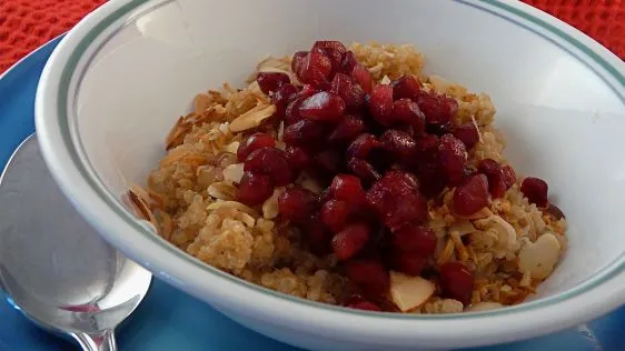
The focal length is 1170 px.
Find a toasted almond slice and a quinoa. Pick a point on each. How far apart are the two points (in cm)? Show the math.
Toasted almond slice: pixel (253, 118), depth ≈ 29.9 cm
Quinoa: pixel (280, 247), depth ≈ 27.5 cm
Offset across the image ≈ 3.2 cm
Depth offset = 29.9 - 27.5 = 2.4 cm
Total distance = sqrt(offset across the image^2 + depth offset^2) = sqrt(3.2^2 + 2.4^2) = 4.0 cm
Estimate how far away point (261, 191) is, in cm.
27.6
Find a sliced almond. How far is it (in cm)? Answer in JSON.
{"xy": [539, 257], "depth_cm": 28.6}
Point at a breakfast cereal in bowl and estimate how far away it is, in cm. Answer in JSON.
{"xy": [356, 188], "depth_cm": 26.9}
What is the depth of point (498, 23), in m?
0.340
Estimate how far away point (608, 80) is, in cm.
31.2
